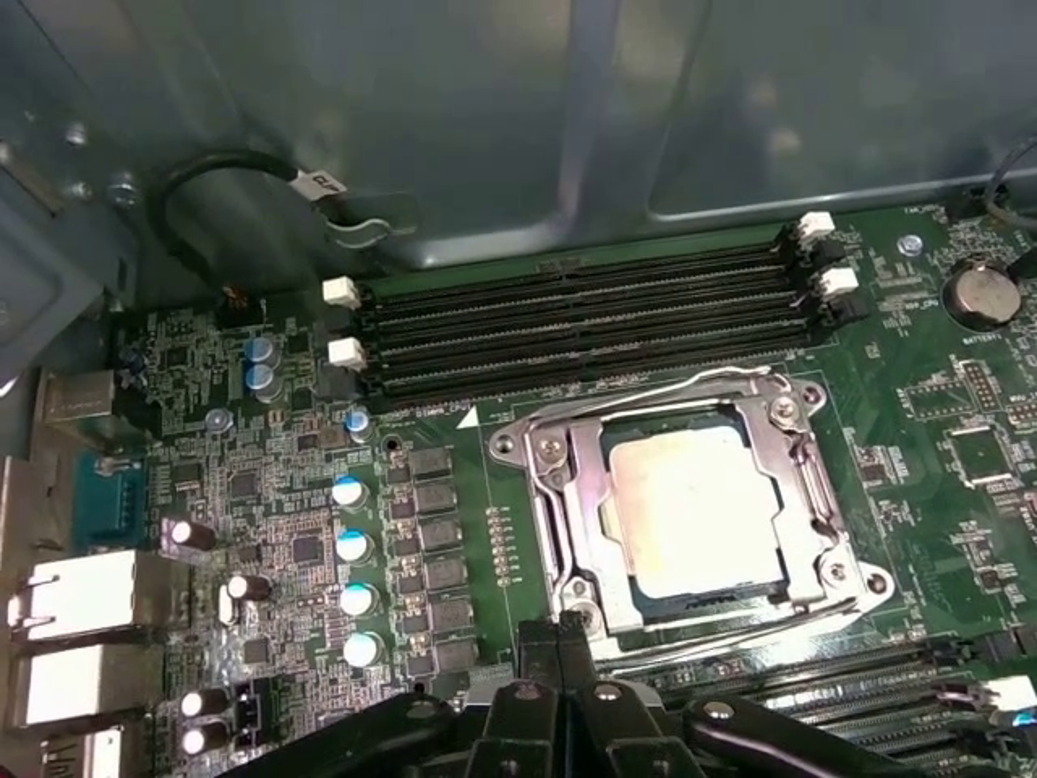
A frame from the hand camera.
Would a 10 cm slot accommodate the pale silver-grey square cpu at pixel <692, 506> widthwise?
Yes

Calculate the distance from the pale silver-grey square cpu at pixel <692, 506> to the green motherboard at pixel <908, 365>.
Measured point to point, the pale silver-grey square cpu at pixel <692, 506> and the green motherboard at pixel <908, 365> are 8.8 cm apart.

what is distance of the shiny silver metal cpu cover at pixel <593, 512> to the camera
From the look of it, the shiny silver metal cpu cover at pixel <593, 512> is 17.5 cm from the camera.

